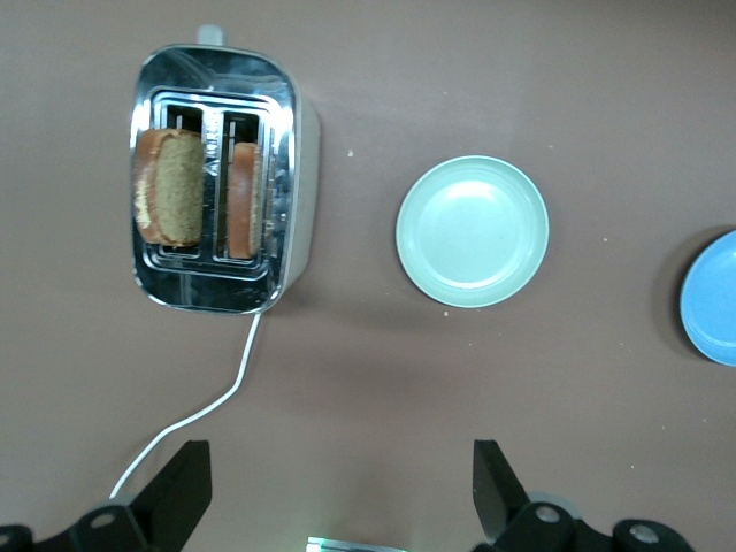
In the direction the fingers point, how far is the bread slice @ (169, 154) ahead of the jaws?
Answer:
About 0.236 meters
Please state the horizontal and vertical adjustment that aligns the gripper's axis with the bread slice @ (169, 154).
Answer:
Left 0.167 meters, up 0.152 meters
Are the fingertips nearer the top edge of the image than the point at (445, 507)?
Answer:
Yes
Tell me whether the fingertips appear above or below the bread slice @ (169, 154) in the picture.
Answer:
Below
